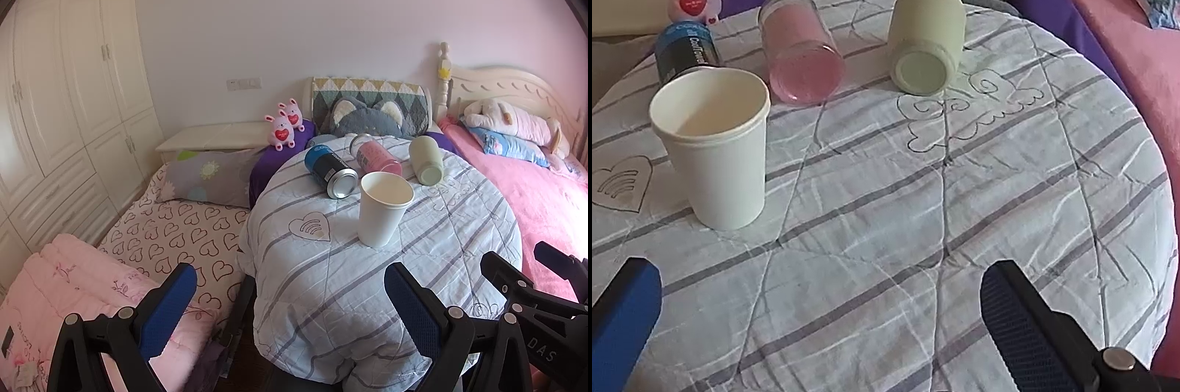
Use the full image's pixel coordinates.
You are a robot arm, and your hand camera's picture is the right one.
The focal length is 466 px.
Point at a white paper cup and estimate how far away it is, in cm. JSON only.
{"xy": [719, 147], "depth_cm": 26.3}
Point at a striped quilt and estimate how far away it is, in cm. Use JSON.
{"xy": [903, 215], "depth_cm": 31.7}
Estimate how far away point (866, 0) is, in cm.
62.9
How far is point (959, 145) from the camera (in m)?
0.37
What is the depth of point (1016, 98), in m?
0.42
